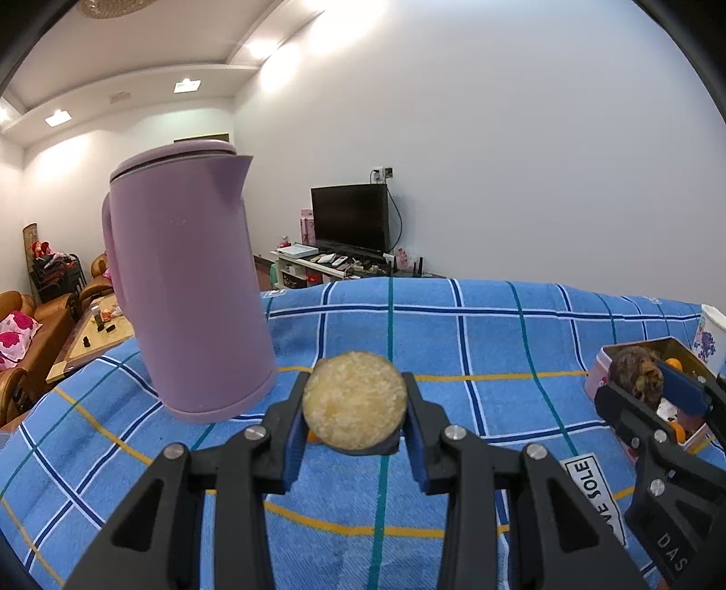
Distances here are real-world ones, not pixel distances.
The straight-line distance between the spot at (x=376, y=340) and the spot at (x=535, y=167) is one thousand two hundred eighty-three millimetres.
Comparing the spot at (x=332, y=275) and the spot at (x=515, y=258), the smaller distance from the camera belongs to the spot at (x=515, y=258).
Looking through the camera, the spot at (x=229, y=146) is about one hundred seventy-eight millimetres away.
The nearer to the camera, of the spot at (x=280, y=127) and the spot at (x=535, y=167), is the spot at (x=535, y=167).
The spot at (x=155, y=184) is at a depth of one hundred thirty-eight millimetres.
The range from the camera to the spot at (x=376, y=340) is two hundred ninety-one millimetres.
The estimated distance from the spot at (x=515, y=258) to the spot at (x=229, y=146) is one thousand three hundred eighty-five millimetres.
